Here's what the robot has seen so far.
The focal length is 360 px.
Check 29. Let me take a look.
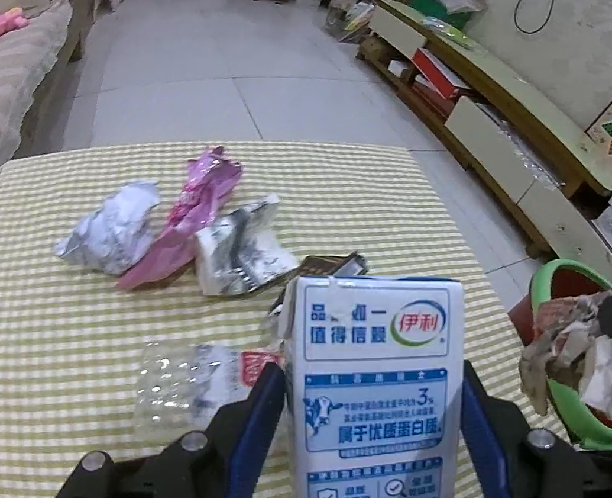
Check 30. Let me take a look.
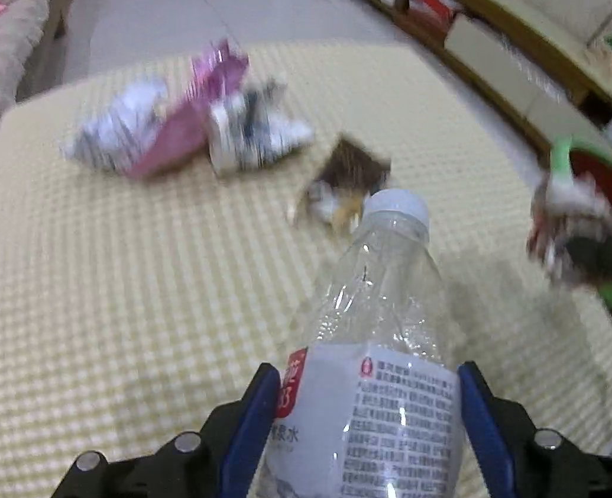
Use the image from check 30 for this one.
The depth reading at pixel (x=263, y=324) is 0.213 m.
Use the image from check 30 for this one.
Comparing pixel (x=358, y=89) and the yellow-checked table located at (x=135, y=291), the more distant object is pixel (x=358, y=89).
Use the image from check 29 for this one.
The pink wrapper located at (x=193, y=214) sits 0.277 m from the camera.
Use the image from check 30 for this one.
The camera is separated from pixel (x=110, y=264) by 0.221 m.
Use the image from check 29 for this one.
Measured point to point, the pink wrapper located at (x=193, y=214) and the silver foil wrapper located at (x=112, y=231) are 0.067 m apart.
